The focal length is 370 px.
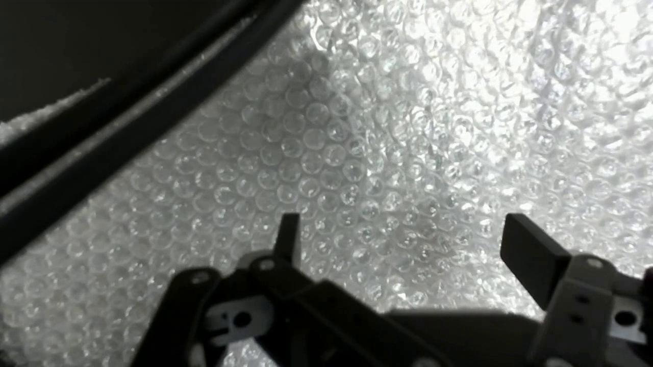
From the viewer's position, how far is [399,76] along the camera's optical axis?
187 mm

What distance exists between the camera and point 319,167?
0.19 m

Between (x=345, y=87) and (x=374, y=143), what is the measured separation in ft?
0.10

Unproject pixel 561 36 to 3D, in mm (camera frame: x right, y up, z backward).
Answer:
(116, 74, -186)

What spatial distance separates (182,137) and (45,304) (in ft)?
0.37

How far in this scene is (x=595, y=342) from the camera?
0.248ft

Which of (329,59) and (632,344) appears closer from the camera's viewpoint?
(632,344)

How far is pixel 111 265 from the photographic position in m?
0.20

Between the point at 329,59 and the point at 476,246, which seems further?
the point at 476,246

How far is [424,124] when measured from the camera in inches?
7.53

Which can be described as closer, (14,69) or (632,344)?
(632,344)

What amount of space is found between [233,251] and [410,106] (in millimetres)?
120

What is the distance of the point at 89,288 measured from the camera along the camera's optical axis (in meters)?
0.20

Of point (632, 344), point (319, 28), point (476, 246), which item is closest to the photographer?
point (632, 344)

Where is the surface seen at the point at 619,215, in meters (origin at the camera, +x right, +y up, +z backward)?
(0.158, -0.017, -0.204)

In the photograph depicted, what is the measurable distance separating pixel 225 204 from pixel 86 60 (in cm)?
9.9

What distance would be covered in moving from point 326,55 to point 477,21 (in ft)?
0.25

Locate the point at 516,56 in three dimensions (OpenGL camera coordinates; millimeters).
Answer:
(93, 64, -187)

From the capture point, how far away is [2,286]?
7.58 inches

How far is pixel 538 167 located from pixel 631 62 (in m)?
0.07

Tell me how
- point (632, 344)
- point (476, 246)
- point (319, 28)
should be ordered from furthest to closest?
point (476, 246), point (319, 28), point (632, 344)

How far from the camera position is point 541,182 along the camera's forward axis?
19.9 cm

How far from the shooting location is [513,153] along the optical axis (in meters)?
0.20
